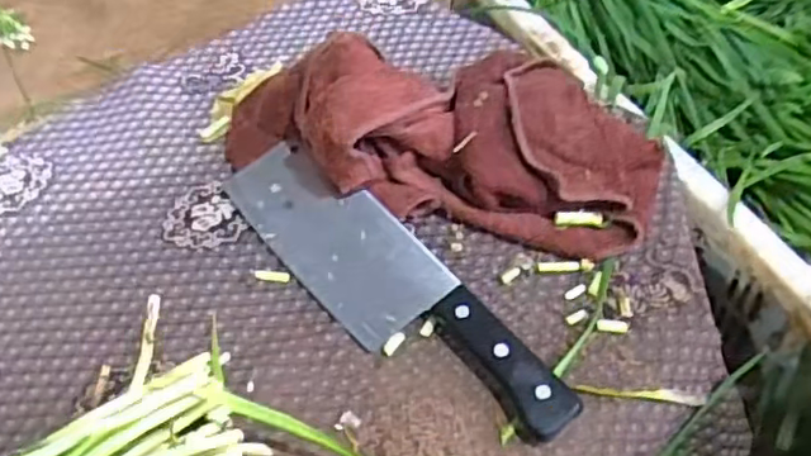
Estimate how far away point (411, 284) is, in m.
0.447
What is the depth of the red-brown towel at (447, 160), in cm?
49.7
